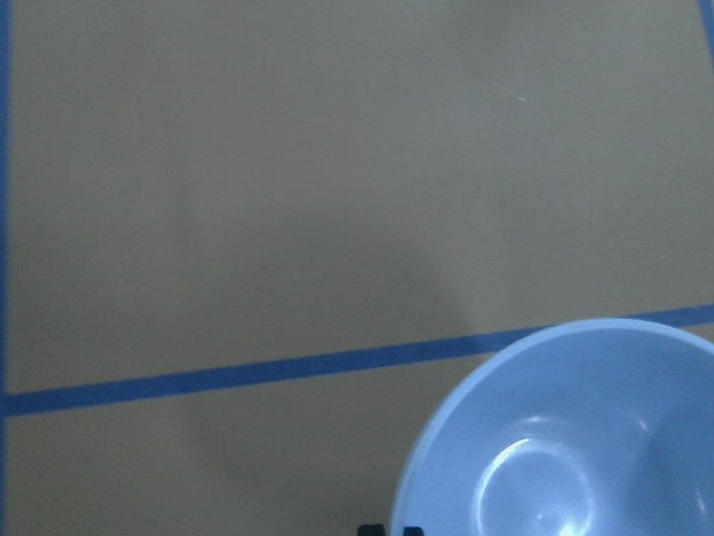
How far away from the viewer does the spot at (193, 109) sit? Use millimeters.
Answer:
306
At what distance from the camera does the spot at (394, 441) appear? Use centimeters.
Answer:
28.0
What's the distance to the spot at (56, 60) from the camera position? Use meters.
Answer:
0.307
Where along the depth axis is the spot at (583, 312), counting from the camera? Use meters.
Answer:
0.297
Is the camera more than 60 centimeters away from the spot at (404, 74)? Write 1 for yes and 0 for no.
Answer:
0
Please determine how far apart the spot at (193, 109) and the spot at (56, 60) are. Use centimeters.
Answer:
7.5
